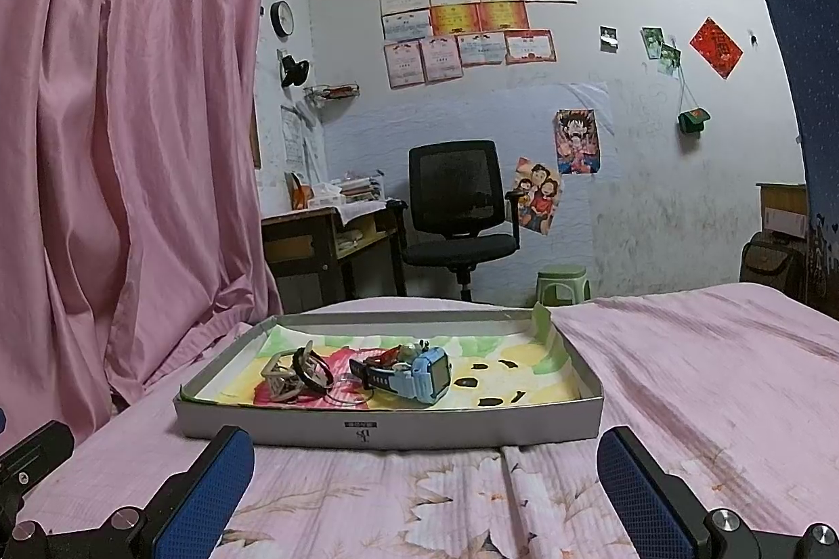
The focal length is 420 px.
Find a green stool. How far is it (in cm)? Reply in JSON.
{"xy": [561, 282], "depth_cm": 193.4}
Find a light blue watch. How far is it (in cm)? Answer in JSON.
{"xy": [419, 377], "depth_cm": 33.5}
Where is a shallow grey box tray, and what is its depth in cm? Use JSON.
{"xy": [392, 434], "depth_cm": 28.2}
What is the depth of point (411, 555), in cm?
18.9
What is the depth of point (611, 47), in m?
1.811
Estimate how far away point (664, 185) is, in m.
1.980
